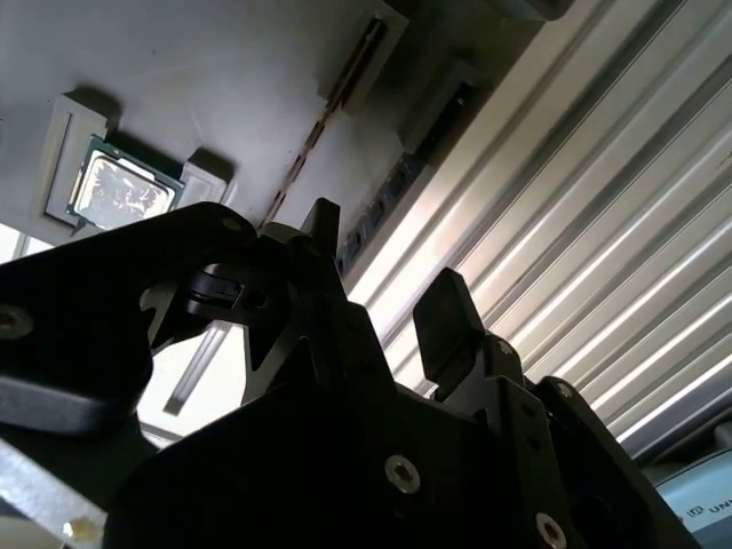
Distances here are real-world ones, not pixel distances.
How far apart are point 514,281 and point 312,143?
121mm

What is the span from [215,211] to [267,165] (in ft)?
0.27

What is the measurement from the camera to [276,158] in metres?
0.18

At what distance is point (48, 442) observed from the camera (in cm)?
6.1

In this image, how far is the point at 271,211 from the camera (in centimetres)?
19.5

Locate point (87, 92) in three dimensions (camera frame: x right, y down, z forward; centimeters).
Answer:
(-10.4, -6.8, 16.9)

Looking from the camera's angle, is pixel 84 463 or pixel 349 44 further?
pixel 349 44

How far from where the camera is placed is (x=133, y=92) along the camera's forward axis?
16.9 centimetres

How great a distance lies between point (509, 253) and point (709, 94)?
0.334ft

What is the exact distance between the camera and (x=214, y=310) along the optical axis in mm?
101

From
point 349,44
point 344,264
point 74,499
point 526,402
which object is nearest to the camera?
point 74,499

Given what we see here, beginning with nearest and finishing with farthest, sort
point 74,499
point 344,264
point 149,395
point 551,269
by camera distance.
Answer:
point 74,499 < point 344,264 < point 551,269 < point 149,395

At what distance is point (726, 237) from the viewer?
21.8cm

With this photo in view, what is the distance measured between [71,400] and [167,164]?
144 mm

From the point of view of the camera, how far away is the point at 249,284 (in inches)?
4.14

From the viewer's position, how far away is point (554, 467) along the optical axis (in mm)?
79

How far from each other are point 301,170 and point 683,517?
303 mm

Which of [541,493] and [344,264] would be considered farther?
[344,264]

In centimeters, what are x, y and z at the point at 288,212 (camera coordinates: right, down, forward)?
(-3.3, -2.7, 19.7)

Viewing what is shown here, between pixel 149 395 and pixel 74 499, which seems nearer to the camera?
pixel 74 499

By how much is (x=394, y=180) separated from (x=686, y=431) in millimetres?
267

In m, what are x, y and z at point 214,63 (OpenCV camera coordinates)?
(-0.055, -0.077, 0.165)

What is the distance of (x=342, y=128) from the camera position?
0.588 ft
